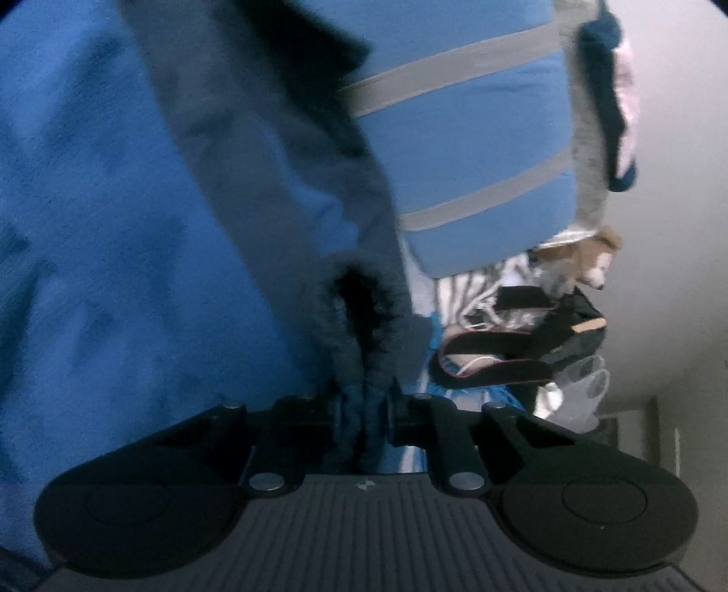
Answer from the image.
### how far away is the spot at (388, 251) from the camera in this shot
approx. 0.403m

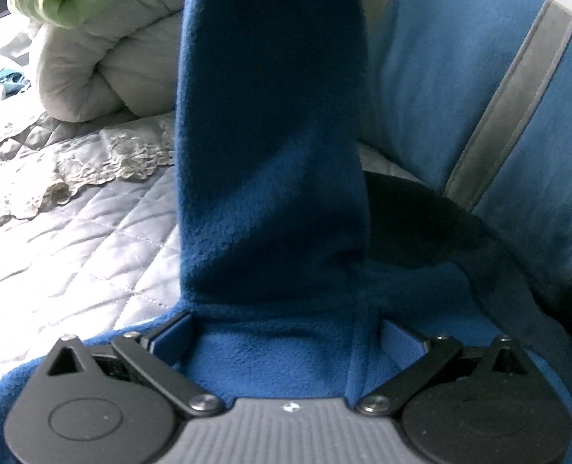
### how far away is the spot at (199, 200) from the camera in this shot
approx. 0.113m

